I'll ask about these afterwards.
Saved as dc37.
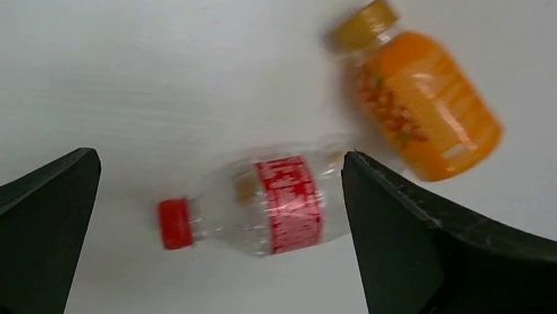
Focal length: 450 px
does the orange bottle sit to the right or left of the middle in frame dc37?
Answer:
right
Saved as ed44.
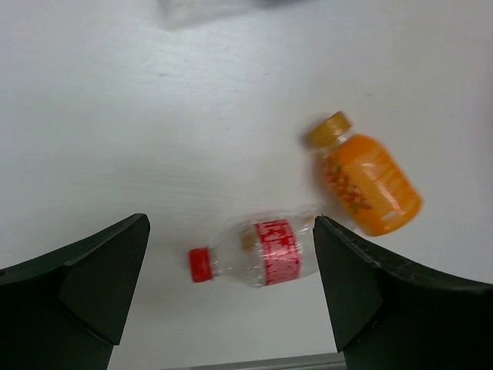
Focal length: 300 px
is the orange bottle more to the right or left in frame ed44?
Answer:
right
